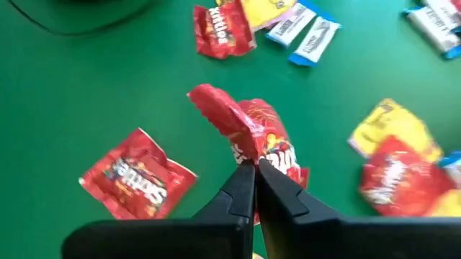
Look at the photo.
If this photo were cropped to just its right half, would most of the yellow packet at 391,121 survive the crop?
yes
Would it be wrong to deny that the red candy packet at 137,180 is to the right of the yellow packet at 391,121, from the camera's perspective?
no
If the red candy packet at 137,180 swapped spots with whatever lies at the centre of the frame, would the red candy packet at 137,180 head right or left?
right
